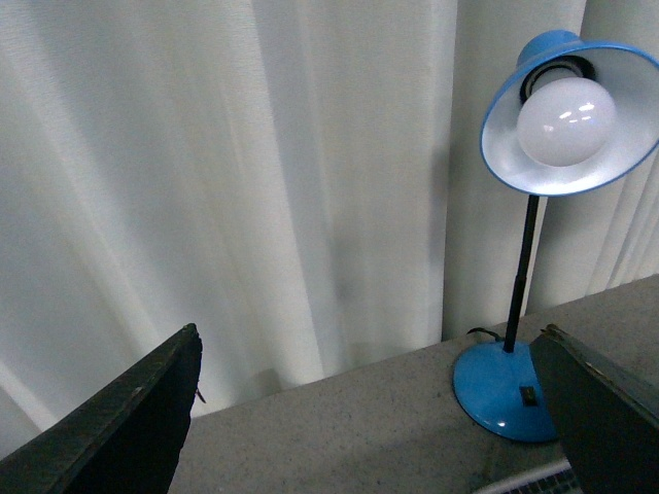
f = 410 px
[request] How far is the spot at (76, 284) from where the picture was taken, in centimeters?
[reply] I'd say 39.5 centimeters.
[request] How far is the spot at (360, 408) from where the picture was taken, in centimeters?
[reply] I'd say 49.6 centimeters.
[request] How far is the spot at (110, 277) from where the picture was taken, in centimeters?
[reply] I'd say 38.5 centimeters.
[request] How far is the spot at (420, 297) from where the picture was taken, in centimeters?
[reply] I'd say 50.8 centimeters.
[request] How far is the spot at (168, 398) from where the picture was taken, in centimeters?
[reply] I'd say 8.1 centimeters.
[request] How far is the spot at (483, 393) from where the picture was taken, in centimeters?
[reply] I'd say 46.9 centimeters.
